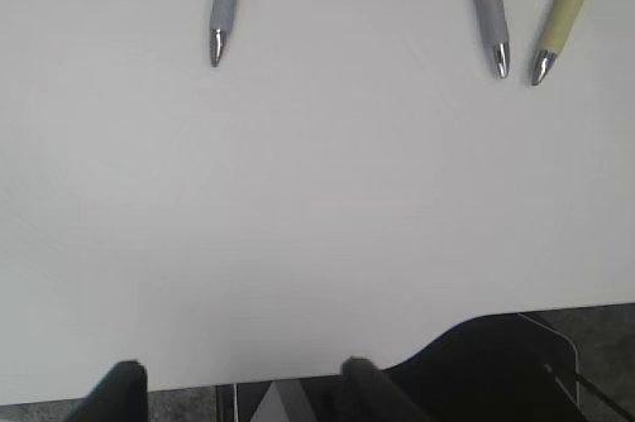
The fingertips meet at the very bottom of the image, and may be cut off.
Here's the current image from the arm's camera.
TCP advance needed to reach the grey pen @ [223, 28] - 0.213 meters
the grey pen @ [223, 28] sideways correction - left by 0.008 meters
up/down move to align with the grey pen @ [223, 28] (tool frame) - up by 0.061 meters
